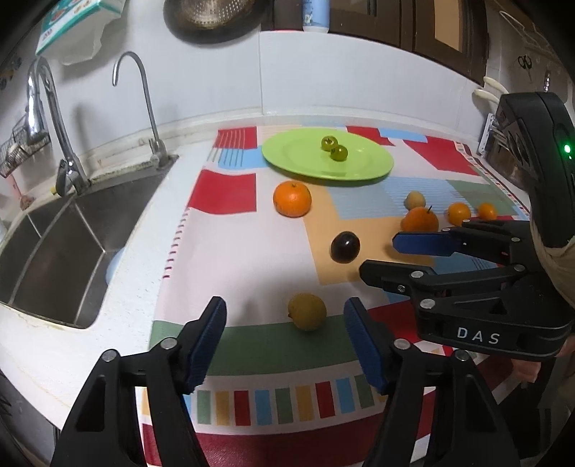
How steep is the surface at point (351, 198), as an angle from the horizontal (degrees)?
about 0 deg
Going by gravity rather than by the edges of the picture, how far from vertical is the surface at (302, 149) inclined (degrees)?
about 86 deg
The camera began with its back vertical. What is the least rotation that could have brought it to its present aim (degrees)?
about 43 deg
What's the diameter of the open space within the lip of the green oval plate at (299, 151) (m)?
about 0.193 m
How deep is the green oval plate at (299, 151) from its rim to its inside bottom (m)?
about 0.015 m
